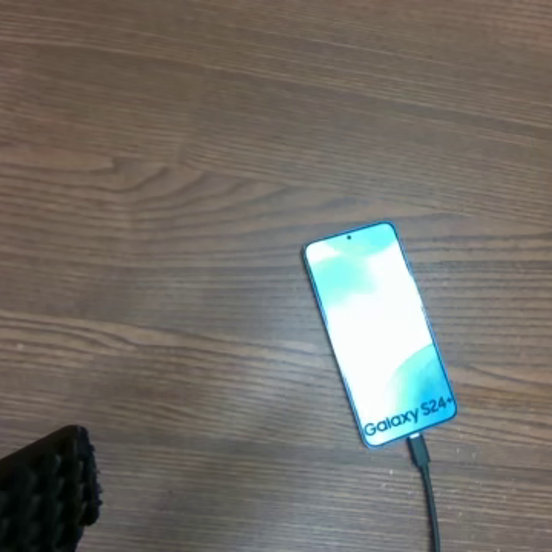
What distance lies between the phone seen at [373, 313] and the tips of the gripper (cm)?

roughly 28.0 cm

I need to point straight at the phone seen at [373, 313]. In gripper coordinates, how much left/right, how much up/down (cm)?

right 2.8 cm; down 11.7 cm

